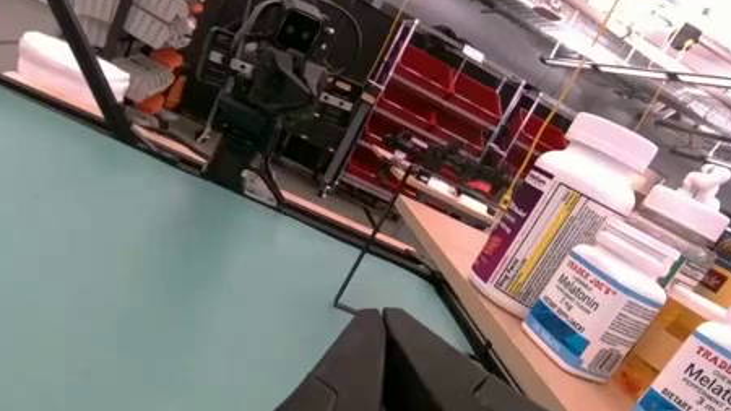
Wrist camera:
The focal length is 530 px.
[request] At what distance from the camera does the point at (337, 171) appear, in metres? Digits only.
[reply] 4.713
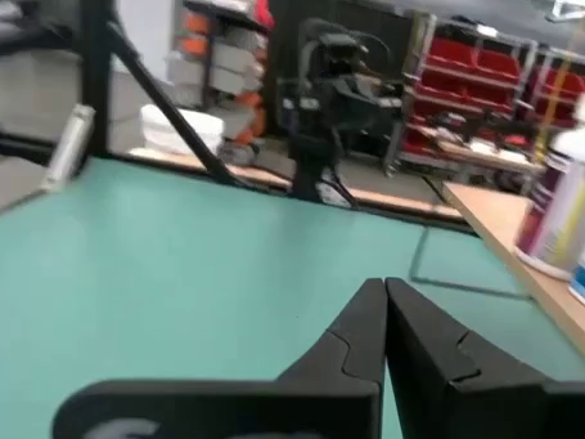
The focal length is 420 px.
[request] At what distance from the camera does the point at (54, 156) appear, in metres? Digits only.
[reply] 0.736
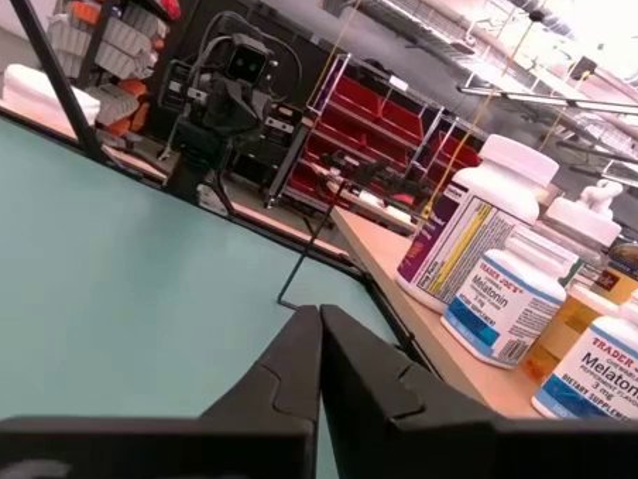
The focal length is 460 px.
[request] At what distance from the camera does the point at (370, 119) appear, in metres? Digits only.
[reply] 4.616
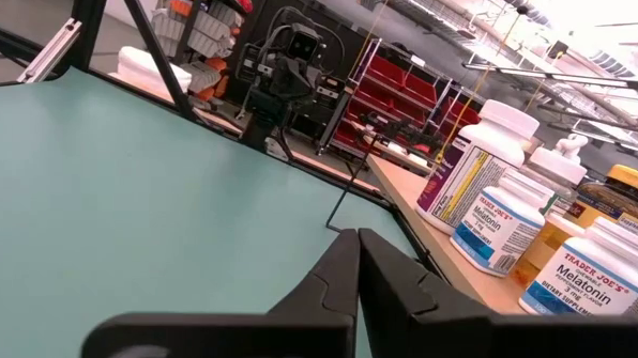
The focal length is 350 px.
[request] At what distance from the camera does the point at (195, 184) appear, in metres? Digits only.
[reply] 0.509
